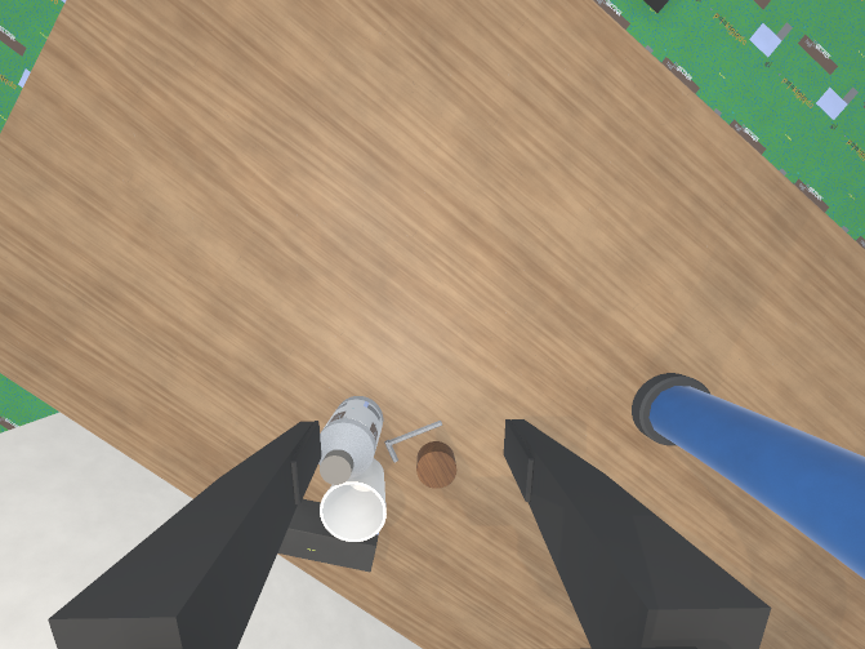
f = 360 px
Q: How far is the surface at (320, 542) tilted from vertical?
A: 88°
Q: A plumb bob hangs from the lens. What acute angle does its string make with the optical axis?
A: 7°
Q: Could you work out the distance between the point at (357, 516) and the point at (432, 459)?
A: 4 in
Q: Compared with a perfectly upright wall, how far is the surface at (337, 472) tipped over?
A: 90°
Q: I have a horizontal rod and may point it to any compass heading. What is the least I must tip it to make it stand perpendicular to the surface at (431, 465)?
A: 90°
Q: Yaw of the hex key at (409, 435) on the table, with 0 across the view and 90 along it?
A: 22°
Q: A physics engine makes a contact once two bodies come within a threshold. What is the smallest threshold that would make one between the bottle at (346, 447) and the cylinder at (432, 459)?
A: 2 in
